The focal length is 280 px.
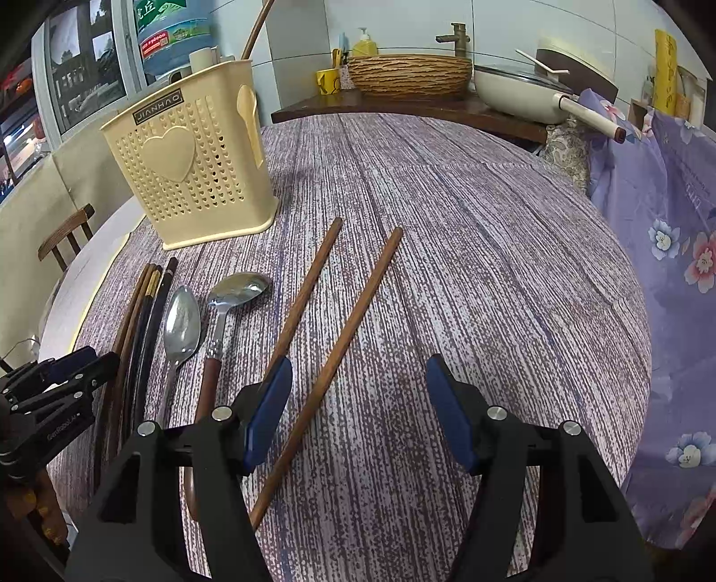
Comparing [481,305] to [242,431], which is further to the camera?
[481,305]

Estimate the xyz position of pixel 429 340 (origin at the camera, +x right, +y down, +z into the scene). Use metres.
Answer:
(0.040, 0.029, 0.150)

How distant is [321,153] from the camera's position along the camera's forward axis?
13.91 inches

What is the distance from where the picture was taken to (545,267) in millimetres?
180

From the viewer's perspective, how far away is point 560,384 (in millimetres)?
119

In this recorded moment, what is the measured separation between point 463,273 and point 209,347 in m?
0.18

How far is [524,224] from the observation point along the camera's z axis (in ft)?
0.71

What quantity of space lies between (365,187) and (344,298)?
0.15 m

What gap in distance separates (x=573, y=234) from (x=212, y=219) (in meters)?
0.34

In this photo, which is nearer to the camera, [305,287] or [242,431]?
[242,431]

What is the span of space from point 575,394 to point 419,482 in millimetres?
101

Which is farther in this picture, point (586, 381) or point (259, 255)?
point (259, 255)

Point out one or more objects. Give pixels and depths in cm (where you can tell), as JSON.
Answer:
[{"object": "wicker basket", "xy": [410, 74], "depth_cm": 52.8}, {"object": "purple floral cloth", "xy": [671, 233]}]

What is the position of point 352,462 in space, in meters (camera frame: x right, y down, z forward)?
(-0.003, 0.080, 0.110)

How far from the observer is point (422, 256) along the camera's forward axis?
19.6 centimetres

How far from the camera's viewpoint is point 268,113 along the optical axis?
768mm

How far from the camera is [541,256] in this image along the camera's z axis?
18.7 centimetres

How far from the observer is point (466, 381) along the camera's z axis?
0.429 ft
